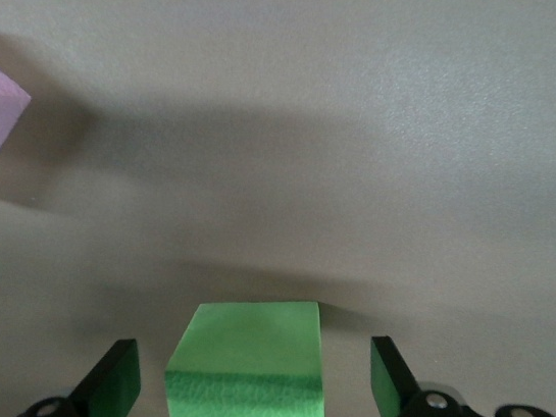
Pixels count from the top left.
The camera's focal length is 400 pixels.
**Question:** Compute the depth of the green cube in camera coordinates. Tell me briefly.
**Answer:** Somewhere near 136 millimetres.

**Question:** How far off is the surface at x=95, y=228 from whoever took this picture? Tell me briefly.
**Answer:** 196 millimetres or so.

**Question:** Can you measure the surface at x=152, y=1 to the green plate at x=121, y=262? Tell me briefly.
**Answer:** There isn't a green plate in this view.

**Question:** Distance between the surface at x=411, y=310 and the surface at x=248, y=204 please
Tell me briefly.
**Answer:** It's about 93 millimetres.

